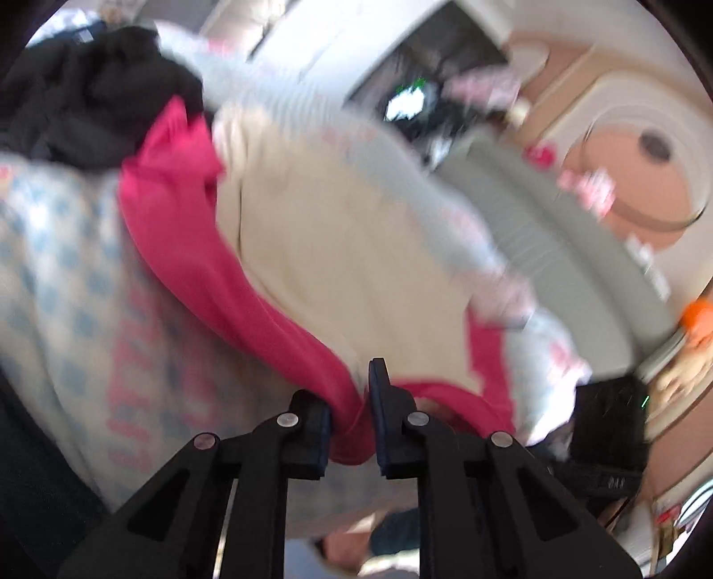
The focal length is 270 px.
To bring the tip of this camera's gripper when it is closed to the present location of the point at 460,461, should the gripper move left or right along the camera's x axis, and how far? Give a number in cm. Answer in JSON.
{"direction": "right", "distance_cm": 2.8}

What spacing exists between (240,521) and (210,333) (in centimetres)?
12.3

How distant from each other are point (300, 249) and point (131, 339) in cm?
17.3

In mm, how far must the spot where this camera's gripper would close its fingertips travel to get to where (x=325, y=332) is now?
78

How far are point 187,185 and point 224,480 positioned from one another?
0.206m

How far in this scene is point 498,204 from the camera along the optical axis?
3.451 feet

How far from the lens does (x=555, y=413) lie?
0.381 meters

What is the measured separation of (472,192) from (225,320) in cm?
135.0

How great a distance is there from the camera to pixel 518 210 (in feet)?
3.202

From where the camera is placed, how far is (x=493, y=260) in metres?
0.763

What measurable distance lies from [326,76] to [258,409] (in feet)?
7.238

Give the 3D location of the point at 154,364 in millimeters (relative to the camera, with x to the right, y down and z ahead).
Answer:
(-99, 36, 112)

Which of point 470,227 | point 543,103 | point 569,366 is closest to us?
point 569,366

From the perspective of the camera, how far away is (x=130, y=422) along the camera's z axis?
87 mm

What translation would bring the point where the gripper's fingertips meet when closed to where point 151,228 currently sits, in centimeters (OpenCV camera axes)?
(-12.4, -7.7, 0.7)

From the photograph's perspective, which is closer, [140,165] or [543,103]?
[140,165]

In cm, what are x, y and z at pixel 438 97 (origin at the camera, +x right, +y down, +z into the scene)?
(72.0, -159.0, 172.9)

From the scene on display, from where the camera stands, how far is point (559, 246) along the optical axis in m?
0.792

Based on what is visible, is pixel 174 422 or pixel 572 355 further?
pixel 572 355

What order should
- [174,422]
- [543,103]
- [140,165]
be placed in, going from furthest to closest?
[543,103] > [140,165] > [174,422]

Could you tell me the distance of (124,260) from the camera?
12.5 centimetres

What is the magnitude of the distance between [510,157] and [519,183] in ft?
0.689

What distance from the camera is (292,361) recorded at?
0.102 metres

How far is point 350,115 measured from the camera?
0.984 meters

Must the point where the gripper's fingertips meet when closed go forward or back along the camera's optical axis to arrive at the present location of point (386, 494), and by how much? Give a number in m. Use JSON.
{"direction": "forward", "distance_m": 0.042}

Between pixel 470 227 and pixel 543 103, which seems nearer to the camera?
pixel 470 227

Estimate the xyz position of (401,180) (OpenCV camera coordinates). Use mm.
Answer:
(165, -363, 816)
